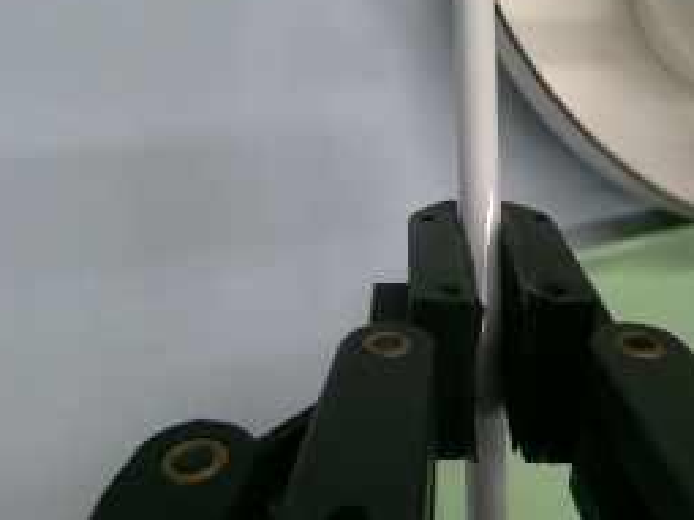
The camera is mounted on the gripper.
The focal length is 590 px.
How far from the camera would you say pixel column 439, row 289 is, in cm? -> About 8.0 cm from the camera.
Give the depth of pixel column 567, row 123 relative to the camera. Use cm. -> Around 15.6 cm.
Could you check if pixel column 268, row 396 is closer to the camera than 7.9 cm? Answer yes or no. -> No
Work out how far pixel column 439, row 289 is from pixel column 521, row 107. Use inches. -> Somewhere around 5.0 in.
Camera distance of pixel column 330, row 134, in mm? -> It's roughly 166 mm from the lens.
